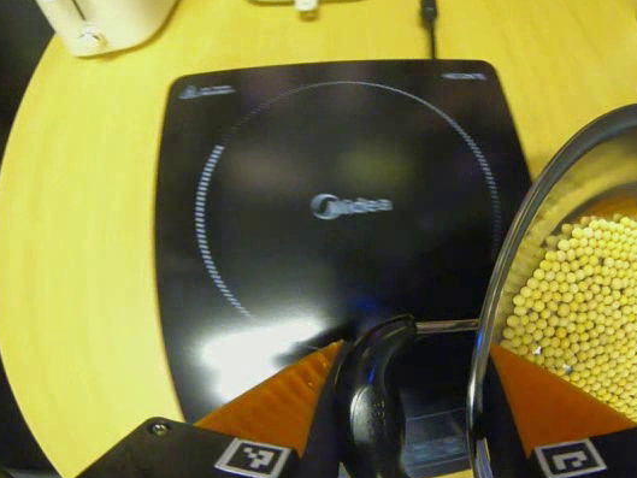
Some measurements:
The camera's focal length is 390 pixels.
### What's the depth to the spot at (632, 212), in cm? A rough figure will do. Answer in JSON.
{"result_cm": 17}

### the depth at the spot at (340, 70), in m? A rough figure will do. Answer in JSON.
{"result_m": 0.27}

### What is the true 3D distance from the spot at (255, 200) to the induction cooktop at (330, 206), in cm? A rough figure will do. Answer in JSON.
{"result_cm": 5}

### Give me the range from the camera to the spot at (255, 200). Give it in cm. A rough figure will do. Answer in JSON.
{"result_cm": 25}

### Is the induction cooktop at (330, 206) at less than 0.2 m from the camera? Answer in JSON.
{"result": false}

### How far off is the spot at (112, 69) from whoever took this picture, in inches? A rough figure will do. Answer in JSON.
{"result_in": 13}

